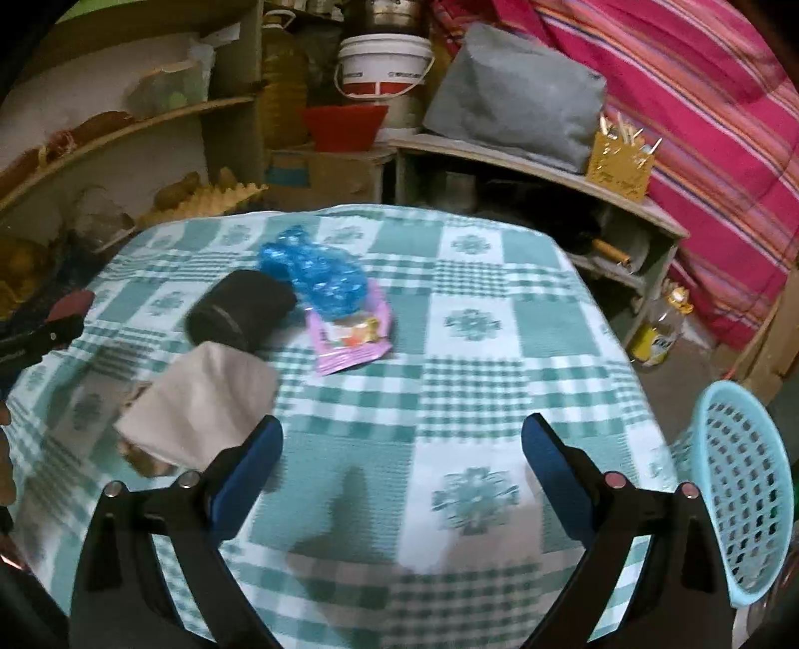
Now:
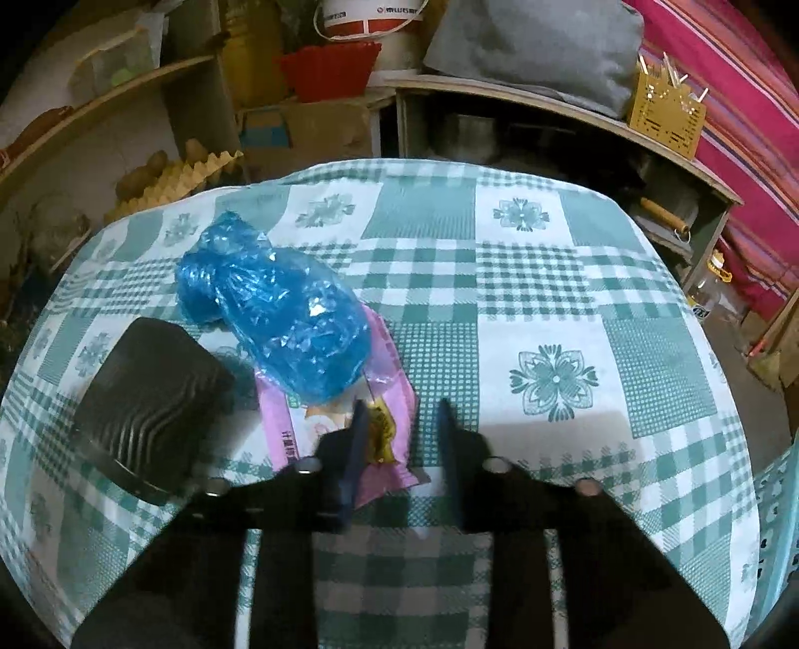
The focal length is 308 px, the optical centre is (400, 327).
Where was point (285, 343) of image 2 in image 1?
[331, 283]
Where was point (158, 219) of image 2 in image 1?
[214, 225]
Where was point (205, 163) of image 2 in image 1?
[235, 191]
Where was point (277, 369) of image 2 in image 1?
[326, 295]
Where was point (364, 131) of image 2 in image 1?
[369, 182]
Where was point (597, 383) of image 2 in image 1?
[500, 328]
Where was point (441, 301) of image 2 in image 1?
[411, 286]
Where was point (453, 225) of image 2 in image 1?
[425, 249]
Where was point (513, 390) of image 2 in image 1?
[445, 325]
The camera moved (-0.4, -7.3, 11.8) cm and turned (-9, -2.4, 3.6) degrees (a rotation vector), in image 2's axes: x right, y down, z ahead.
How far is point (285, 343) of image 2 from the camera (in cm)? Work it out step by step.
In image 1: (331, 283)
Lens distortion: small
Without the rotation = (331, 283) rotated by (9, 2.4, -3.6) degrees = (338, 237)
Disparity in y = 237 - 343 = -106 px
Pixels from centre = 237 - 327 = -90 px
Depth = (focal length * move down - pixels from centre * move ahead) / disparity = (308 * (-7.3) - (-90) * 11.8) / (-106) = (-2248.4 - (-1062)) / (-106) = -1186.4 / (-106) = 11.2 cm
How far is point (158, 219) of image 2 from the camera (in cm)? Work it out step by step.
In image 1: (214, 225)
Lens distortion: too large to triangulate
Estimated depth ~ 25.1 cm
